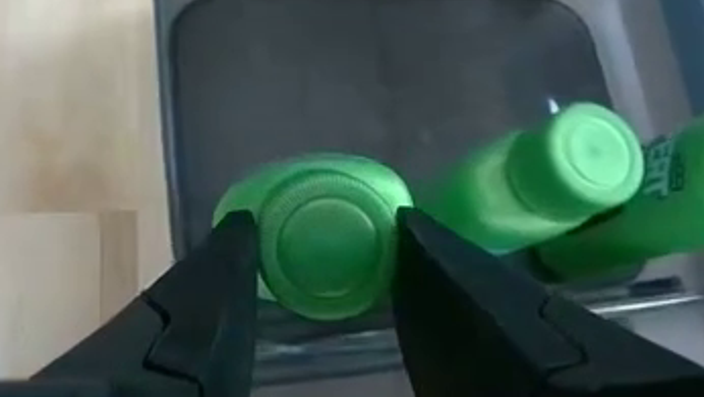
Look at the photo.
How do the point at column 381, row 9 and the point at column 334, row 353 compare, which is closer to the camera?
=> the point at column 334, row 353
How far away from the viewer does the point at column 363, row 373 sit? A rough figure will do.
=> 22 centimeters
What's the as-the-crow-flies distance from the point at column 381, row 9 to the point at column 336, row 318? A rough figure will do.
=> 18 centimeters
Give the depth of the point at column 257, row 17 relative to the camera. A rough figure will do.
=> 24 centimeters
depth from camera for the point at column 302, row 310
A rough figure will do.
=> 11 centimeters
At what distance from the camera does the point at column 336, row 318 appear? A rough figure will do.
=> 11 centimeters
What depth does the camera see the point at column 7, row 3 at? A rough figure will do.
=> 21 centimeters
